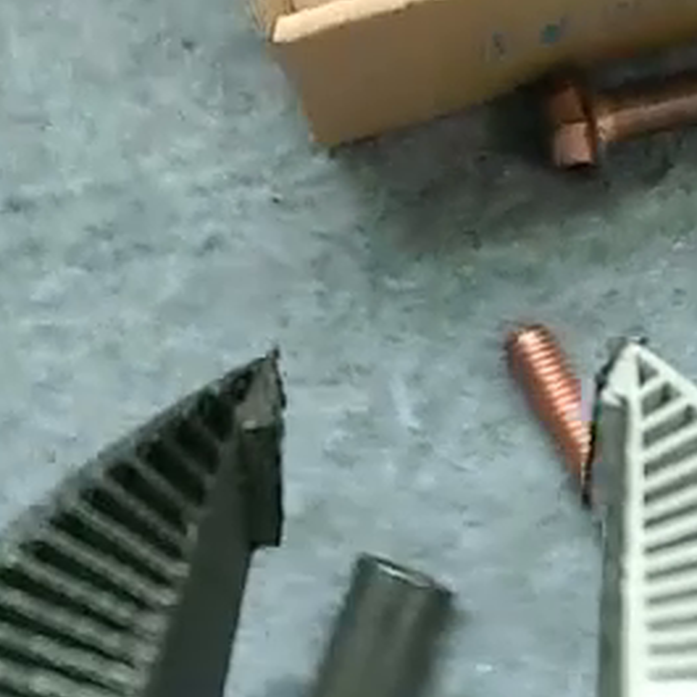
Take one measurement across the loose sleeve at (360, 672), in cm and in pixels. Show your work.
True span ≈ 1.7 cm
Endpoints: (322, 658), (423, 696)
Apparent span = √((423 - 322)² + (696 - 658)²) = 108 px
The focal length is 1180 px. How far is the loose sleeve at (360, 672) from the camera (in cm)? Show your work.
Distance = focal length × true span / apparent span = 1180 × 1.7 / 108 = 18.6 cm
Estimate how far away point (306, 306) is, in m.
0.22
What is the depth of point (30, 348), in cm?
23.2
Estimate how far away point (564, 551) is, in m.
0.20
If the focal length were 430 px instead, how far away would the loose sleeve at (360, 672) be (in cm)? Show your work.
Distance = focal length × true span / apparent span = 430 × 1.7 / 108 = 6.8 cm
